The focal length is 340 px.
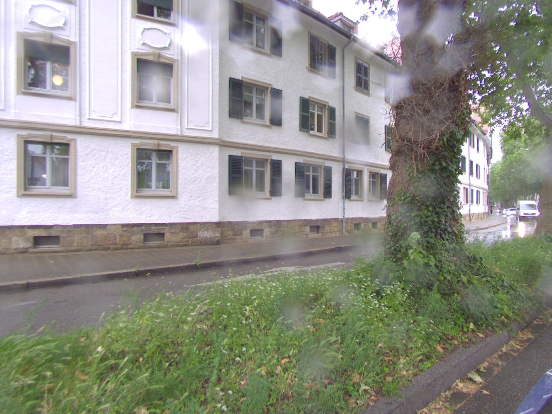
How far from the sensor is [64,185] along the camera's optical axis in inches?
452

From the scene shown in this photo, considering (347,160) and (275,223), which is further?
(347,160)

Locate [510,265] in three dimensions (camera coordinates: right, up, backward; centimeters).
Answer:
(405, -97, -587)

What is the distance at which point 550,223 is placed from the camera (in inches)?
398

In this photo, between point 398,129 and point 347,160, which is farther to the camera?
point 347,160

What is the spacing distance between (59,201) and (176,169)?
146 inches

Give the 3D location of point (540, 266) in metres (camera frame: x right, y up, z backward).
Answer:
(4.41, -0.96, -5.63)

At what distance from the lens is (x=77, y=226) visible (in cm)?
1103

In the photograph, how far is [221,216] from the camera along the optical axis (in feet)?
43.5

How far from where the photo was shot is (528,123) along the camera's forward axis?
1800 cm

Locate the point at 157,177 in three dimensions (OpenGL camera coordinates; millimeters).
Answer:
(-4338, 1043, -12575)

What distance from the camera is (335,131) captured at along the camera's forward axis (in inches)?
676

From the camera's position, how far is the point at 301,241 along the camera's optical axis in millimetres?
14029

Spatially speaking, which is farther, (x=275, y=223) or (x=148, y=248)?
(x=275, y=223)

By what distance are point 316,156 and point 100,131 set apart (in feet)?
29.6

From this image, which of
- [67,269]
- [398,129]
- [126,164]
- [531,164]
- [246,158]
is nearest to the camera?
[398,129]

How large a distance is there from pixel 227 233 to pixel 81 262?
5329 millimetres

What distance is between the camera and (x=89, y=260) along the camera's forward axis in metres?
9.27

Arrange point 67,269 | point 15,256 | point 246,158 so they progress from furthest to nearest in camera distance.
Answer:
point 246,158
point 15,256
point 67,269

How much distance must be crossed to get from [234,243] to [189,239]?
1.72 m

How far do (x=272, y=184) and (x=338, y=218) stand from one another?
4667 mm

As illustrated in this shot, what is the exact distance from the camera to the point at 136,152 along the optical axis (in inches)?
468

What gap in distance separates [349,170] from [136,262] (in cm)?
1196
